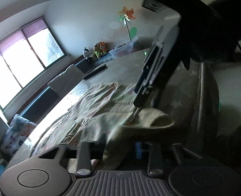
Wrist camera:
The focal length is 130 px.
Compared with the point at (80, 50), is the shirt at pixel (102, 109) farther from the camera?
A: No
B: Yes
A

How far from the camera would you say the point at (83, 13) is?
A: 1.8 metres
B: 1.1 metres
A

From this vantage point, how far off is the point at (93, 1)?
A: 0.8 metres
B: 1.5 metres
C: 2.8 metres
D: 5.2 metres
B

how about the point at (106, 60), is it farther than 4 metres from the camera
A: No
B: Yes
A

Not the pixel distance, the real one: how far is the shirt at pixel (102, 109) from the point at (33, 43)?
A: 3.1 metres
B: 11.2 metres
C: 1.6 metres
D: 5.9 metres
A

